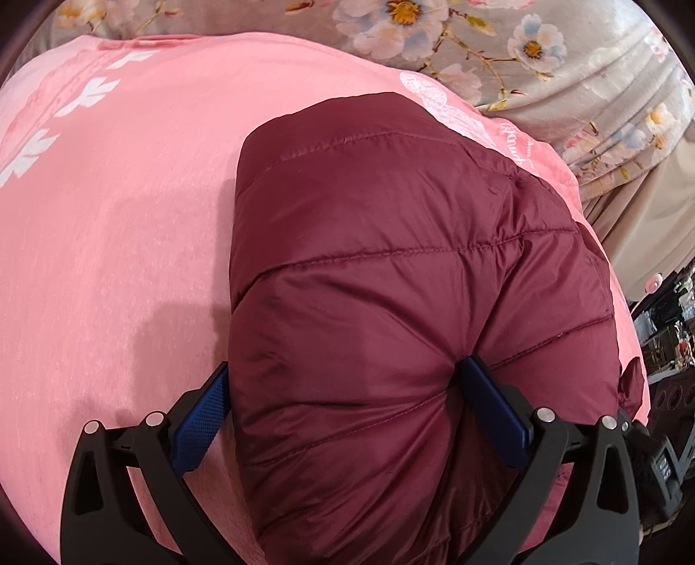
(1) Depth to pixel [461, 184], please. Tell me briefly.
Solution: Estimated at 11.0 centimeters.
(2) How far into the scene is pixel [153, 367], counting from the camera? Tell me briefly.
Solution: Depth: 9.3 centimeters.
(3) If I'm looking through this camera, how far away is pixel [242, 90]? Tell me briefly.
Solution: 24.1 centimeters, roughly.
